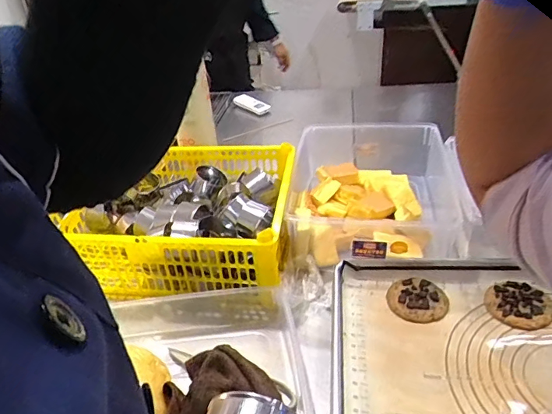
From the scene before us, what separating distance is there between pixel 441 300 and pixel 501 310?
0.082 metres

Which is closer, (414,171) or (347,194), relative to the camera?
(347,194)

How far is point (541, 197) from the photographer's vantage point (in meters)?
0.307

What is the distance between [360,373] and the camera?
0.628 m

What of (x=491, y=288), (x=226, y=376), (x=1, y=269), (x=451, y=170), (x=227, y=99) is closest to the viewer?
(x=1, y=269)

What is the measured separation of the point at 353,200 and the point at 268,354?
0.369 metres

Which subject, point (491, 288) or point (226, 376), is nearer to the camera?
point (226, 376)

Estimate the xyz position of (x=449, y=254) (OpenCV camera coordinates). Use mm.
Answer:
(284, 77, 774)

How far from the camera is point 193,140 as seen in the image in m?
1.023

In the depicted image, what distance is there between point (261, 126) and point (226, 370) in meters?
0.985

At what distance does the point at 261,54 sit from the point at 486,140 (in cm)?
252.9

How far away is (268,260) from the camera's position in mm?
703

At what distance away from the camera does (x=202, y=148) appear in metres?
0.949

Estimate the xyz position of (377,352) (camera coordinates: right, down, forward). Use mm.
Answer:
(142, 206, 655)

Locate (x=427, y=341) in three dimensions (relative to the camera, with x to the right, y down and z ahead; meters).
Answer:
(0.214, 0.191, 0.668)

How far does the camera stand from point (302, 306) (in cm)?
75.4

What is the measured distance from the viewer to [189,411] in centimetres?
57.4

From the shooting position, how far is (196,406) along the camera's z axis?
573 mm

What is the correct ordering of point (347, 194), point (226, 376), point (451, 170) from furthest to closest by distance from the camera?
point (451, 170), point (347, 194), point (226, 376)

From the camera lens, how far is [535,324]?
679 mm

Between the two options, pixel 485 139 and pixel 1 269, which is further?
pixel 485 139

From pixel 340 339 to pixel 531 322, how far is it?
272 millimetres

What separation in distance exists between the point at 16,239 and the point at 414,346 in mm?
612
